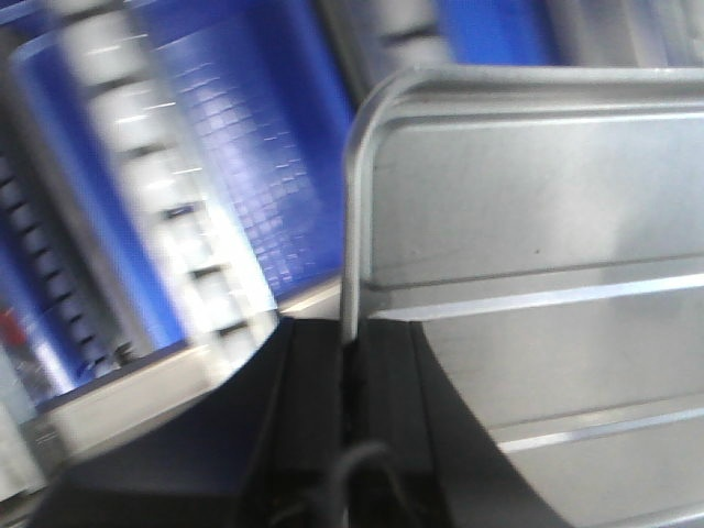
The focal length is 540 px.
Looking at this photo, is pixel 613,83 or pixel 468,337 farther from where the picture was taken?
pixel 468,337
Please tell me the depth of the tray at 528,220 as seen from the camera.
14.5 cm
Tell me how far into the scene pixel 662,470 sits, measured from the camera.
18.0 cm
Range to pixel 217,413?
8.0 cm
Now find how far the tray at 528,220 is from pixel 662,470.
10.6 cm
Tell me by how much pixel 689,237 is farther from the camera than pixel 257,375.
6.9 cm
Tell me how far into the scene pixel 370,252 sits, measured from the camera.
13.4 cm
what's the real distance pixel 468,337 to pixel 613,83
7.5 cm
